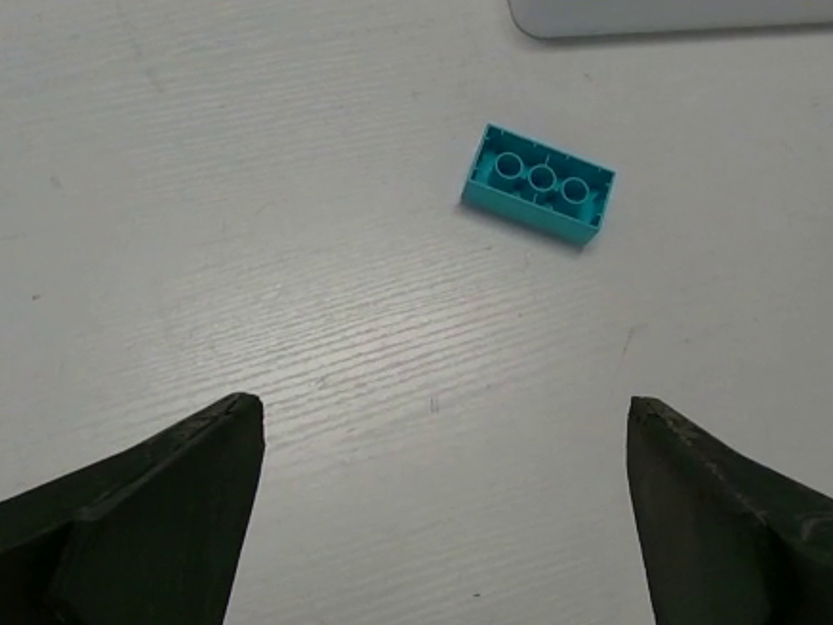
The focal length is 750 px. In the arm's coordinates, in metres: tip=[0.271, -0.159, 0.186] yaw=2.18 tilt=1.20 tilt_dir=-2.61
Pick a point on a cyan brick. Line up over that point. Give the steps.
Cyan brick: pixel (538, 183)
Going straight down, the gripper lands at: (374, 493)
Gap right in the picture ≈ 0.068 m
Gap up in the picture ≈ 0.141 m
Picture right, in the arm's axes = (cos(yaw), sin(yaw)) = (cos(2.18), sin(2.18)) = (-0.572, 0.820)
Picture up, in the arm's axes = (-sin(yaw), cos(yaw)) = (-0.820, -0.572)
Move = gap right * picture right + gap up * picture up = 0.068 * (-0.572, 0.820) + 0.141 * (-0.820, -0.572) = (-0.155, -0.025) m
Target = tip + move = (0.271, -0.159) + (-0.155, -0.025) = (0.116, -0.184) m
Length of the move = sqrt((-0.155)^2 + (-0.025)^2) = 0.157 m
Lined up to begin with (within 0.02 m)? 0.157 >= 0.02, so no
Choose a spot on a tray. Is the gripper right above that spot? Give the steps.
Tray: pixel (750, 2)
Going straight down, the gripper lands at: (374, 493)
Gap right in the picture ≈ 0.180 m
Gap up in the picture ≈ 0.250 m
Picture right, in the arm's axes = (cos(yaw), sin(yaw)) = (cos(2.18), sin(2.18)) = (-0.572, 0.820)
Picture up, in the arm's axes = (-sin(yaw), cos(yaw)) = (-0.820, -0.572)
Move = gap right * picture right + gap up * picture up = 0.180 * (-0.572, 0.820) + 0.250 * (-0.820, -0.572) = (-0.308, 0.005) m
Target = tip + move = (0.271, -0.159) + (-0.308, 0.005) = (-0.037, -0.154) m
Length of the move = sqrt((-0.308)^2 + 0.005^2) = 0.308 m
Lined up (within 0.02 m)? 0.308 >= 0.02, so no
